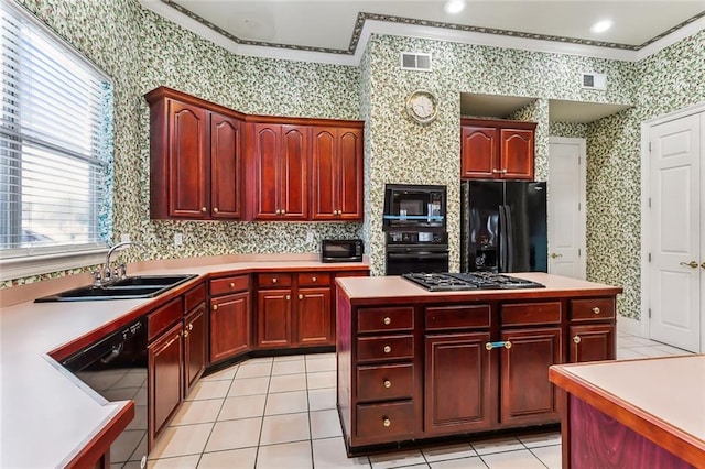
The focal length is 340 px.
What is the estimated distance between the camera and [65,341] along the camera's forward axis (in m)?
1.20

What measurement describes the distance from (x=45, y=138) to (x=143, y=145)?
1119 millimetres

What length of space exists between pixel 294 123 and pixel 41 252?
252 cm

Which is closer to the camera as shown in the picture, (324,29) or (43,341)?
(43,341)

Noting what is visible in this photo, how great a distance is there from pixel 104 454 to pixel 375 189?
308cm

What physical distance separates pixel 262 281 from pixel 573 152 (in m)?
4.60

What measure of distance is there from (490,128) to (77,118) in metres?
3.80

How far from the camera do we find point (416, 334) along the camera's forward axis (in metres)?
1.93

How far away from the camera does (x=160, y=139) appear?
3031mm

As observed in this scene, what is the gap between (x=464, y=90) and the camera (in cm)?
372

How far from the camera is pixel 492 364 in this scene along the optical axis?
6.59 ft

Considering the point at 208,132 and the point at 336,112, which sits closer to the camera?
the point at 208,132

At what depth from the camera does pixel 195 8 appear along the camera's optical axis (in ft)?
10.8

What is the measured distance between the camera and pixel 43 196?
2.04m

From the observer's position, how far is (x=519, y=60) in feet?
12.6

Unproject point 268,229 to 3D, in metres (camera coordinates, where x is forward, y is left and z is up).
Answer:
(4.06, 1.02, 0.06)

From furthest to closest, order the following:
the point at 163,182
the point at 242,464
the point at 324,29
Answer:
the point at 324,29 > the point at 163,182 > the point at 242,464

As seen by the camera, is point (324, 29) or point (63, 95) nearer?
point (63, 95)

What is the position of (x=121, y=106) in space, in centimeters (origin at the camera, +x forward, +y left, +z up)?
(282, 193, 108)

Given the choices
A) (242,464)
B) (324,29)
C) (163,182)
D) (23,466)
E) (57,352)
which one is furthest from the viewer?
(324,29)

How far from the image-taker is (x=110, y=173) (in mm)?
2674

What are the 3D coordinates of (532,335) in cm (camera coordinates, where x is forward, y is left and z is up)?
(205, -110, -61)

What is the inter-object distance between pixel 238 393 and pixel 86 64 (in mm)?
2669
